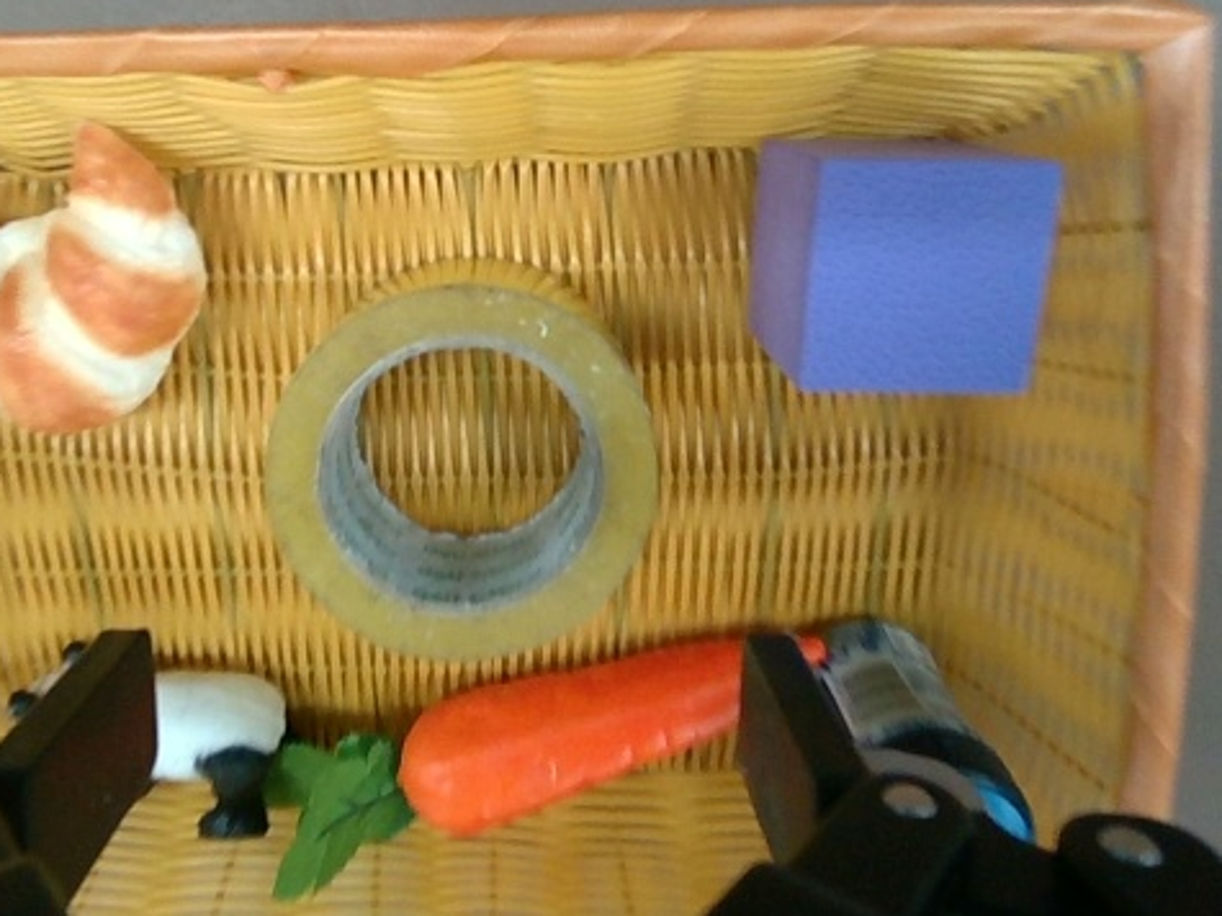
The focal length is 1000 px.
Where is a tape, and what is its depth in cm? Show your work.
Position in the image: (430, 593)
Opposite edges: (329, 606), (606, 330)
Apparent span = √((606 − 329)² + (606 − 330)²) = 391 px
True span ≈ 11.3 cm
Distance = focal length × true span / apparent span = 1000 × 11.3 / 391 = 28.9 cm
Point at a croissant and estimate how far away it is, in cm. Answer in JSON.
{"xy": [52, 317], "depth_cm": 27.3}
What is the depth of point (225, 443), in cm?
33.0
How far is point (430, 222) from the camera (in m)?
0.316
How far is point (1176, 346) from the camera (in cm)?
25.4
